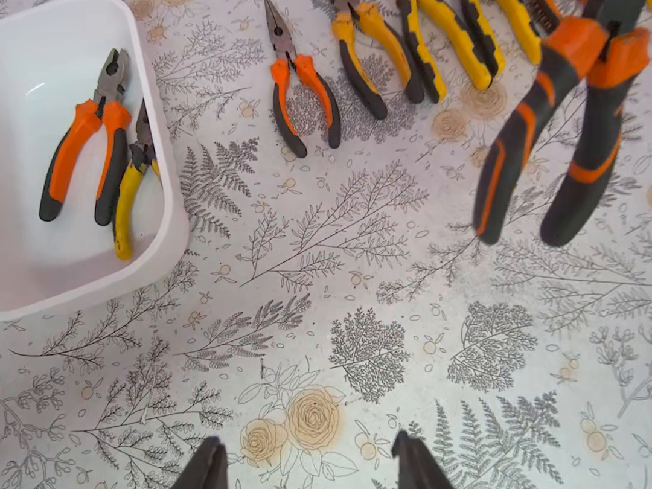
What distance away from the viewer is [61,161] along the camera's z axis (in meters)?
0.34

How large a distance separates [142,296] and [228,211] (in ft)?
0.30

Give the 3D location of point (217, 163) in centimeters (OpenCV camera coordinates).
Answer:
(-9.3, -6.5, 34.2)

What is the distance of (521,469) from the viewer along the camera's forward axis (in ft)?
0.90

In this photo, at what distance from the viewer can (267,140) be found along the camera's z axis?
343mm

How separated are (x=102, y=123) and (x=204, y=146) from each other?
100 millimetres

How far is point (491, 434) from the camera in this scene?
281 millimetres

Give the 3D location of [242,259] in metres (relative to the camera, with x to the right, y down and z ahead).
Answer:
(-0.066, 0.011, 0.322)

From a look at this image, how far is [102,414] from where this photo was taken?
0.30 meters

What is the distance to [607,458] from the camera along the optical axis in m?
0.27

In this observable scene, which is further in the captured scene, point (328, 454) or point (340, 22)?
point (340, 22)

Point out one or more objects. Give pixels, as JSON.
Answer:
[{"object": "hanging pliers", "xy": [567, 58]}]

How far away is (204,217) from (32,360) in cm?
16.5

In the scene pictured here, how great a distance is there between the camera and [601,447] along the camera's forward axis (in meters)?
0.27

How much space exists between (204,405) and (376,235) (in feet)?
0.56

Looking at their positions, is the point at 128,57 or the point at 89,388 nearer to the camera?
the point at 89,388

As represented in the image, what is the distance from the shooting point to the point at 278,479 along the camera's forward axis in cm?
28.5

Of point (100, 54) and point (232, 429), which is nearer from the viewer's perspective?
point (232, 429)
